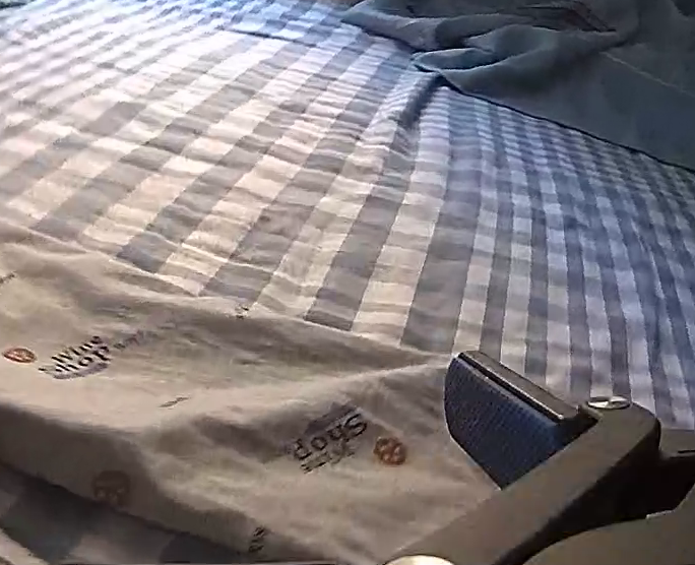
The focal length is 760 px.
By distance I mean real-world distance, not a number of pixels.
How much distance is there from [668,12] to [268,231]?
3.045 feet

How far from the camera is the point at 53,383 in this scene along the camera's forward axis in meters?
0.341

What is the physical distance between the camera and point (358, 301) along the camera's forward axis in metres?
0.484

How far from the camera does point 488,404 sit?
11.7cm

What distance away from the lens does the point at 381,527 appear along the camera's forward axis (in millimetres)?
326

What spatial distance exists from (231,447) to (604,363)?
0.867 feet

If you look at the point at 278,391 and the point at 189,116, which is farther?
the point at 189,116

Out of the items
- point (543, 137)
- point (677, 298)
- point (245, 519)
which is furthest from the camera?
point (543, 137)

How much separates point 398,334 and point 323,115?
1.201 feet

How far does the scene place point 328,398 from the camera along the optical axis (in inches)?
14.59

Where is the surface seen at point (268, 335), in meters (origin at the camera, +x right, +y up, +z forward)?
(-0.044, -0.030, 0.425)

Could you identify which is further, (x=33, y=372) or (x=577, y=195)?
(x=577, y=195)

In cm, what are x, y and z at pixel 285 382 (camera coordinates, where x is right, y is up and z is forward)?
(-3.2, -5.3, 39.9)

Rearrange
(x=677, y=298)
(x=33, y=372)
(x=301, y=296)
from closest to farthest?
(x=33, y=372), (x=301, y=296), (x=677, y=298)

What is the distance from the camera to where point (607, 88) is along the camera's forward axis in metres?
0.972

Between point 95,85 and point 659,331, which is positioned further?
point 95,85

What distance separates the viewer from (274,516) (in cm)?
30.7

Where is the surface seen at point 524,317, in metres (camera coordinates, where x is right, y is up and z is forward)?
(0.120, -0.025, 0.504)

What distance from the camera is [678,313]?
0.550 m

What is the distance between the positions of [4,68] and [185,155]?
26.6 cm

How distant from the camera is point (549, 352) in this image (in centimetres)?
47.7

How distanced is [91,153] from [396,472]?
0.371m
